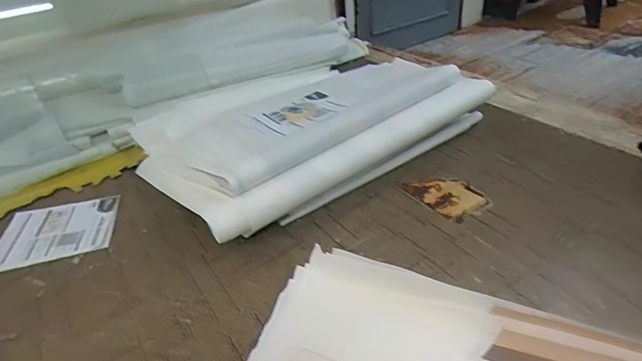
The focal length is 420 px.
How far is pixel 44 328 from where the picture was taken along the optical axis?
84.5 cm

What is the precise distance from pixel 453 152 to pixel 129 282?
2.937 feet

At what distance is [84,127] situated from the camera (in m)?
1.306

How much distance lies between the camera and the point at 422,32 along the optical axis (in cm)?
228.6

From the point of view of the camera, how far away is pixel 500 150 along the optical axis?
1165mm

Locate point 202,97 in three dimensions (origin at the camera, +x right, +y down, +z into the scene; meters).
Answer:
(-0.376, -0.264, 1.324)

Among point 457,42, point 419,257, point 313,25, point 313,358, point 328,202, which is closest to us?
point 313,358

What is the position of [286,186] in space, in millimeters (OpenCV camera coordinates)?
(-78, 13, 933)

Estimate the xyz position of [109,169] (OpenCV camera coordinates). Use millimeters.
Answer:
(-686, -36, 1349)

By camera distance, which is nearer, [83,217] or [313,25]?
[83,217]

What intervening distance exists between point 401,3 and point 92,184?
1.701 metres

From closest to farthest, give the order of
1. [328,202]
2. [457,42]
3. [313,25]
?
[328,202] < [313,25] < [457,42]

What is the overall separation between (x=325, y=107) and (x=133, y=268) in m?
0.651

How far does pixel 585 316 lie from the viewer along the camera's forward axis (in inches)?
28.83

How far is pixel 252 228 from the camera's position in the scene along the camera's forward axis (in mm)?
917

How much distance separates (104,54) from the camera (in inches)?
54.51

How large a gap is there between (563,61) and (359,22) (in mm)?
1058

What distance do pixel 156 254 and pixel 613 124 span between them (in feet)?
4.453

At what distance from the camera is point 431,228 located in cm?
95.1

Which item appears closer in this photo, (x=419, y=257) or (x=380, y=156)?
(x=419, y=257)

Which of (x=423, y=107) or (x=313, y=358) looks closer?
(x=313, y=358)

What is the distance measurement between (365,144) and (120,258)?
647 mm

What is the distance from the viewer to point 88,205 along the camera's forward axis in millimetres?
1171
